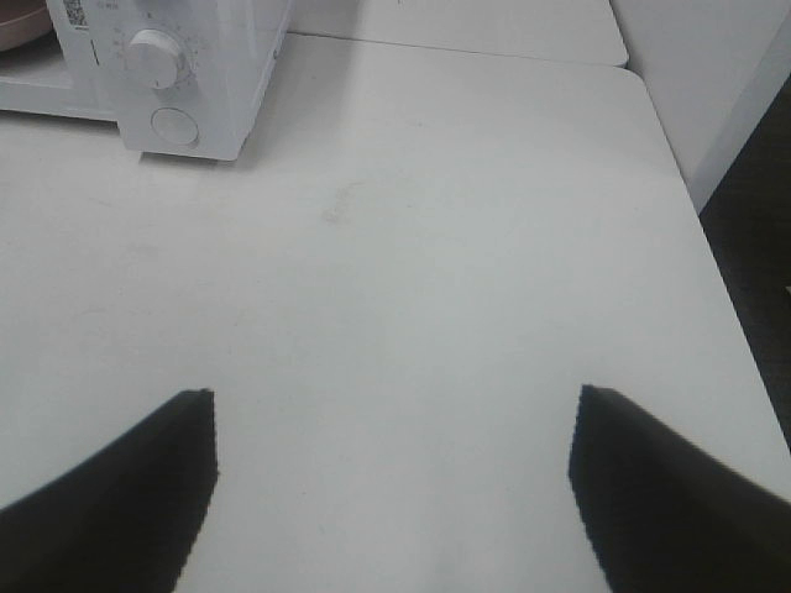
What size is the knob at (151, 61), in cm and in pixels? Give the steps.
Actual size ≈ 3.9 cm
Opposite edges: (136, 77), (175, 38)
Size in pixels = √((175 - 136)² + (77 - 38)²) = 55 px
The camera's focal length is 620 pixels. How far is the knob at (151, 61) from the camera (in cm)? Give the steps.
Distance = focal length × actual size / size in pixels = 620 × 3.9 / 55 = 44.0 cm
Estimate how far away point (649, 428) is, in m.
0.100
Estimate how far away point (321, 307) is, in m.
0.424
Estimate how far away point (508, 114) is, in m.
0.606
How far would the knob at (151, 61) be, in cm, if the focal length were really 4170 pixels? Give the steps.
Distance = focal length × actual size / size in pixels = 4170 × 3.9 / 55 = 295.7 cm
